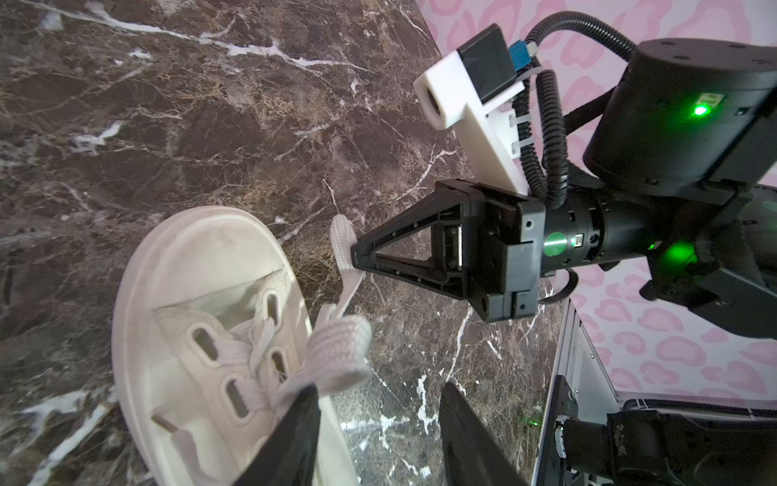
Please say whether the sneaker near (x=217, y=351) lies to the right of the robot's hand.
No.
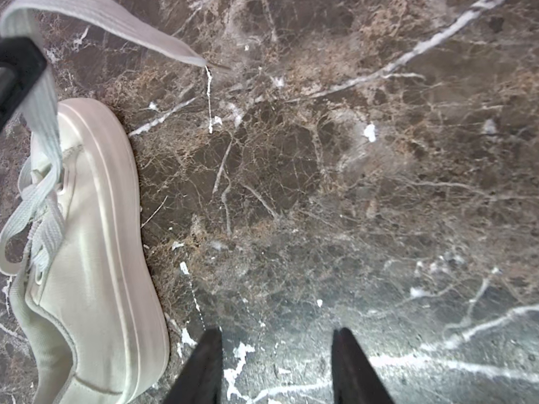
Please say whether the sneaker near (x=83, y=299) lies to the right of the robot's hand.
No.
